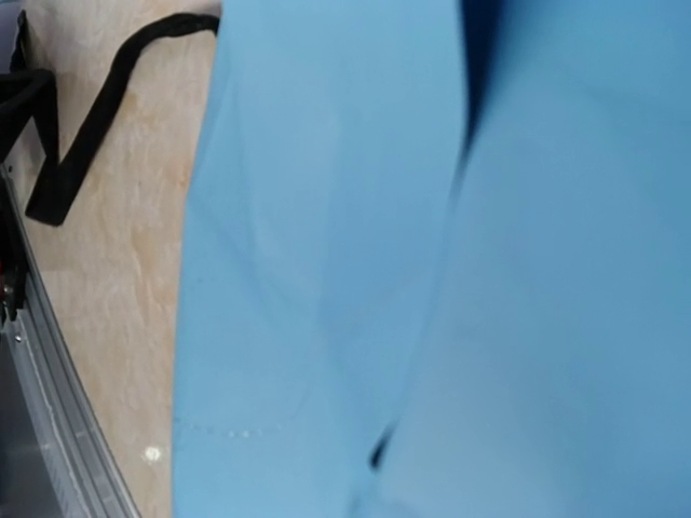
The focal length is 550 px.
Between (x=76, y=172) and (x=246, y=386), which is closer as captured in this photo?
(x=246, y=386)

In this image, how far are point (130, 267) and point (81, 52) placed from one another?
0.184 m

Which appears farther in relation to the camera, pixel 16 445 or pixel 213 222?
pixel 16 445

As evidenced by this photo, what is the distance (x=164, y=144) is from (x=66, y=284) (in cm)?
17.8

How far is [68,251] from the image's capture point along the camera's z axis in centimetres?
35.3

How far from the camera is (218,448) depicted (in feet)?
0.664

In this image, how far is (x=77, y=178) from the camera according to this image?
12.76 inches

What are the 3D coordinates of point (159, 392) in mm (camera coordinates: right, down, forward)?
(-83, 61, 241)

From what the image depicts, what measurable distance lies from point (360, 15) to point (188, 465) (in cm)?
18.7

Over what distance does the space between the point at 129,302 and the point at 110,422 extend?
8.0 cm

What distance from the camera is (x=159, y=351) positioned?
240 millimetres

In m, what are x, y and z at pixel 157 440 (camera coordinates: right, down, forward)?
(-0.086, 0.086, 0.246)

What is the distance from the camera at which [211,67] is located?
0.207 metres

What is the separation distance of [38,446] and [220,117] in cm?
38.5

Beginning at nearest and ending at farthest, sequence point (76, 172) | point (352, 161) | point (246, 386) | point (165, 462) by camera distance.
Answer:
point (352, 161) → point (246, 386) → point (165, 462) → point (76, 172)

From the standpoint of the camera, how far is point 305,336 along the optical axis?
163 millimetres

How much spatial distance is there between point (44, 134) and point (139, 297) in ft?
0.726

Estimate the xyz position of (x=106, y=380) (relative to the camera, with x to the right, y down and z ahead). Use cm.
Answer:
(-13.4, 6.9, 29.7)

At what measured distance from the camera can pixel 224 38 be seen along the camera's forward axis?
0.651ft

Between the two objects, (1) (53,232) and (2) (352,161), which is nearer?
(2) (352,161)

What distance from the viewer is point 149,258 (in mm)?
248

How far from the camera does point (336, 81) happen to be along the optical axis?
0.152m

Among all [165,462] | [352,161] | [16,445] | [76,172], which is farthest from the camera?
[16,445]
